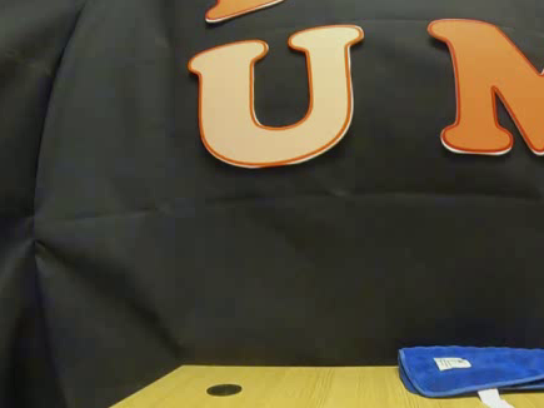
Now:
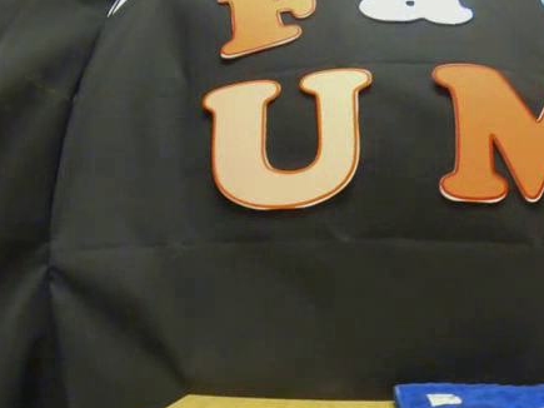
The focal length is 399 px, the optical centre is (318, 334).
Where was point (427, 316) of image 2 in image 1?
[431, 275]
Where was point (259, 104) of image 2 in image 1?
[247, 63]
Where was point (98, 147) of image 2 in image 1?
[81, 116]
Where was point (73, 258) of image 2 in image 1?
[58, 229]
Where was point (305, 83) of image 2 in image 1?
[294, 40]
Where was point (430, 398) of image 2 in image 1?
[438, 362]
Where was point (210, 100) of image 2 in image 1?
[196, 63]
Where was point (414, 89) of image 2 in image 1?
[409, 44]
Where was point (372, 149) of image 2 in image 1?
[366, 103]
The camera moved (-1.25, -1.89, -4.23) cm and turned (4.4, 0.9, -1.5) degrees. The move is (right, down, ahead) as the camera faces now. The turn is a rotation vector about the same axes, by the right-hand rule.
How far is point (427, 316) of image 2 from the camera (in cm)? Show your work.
Match in image 1: (431, 275)
Lens distortion: too large to triangulate
Depth by eye ~ 68.1 cm
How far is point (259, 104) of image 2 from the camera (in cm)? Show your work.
Match in image 1: (247, 63)
Lens distortion: too large to triangulate
Depth by eye ~ 62.3 cm
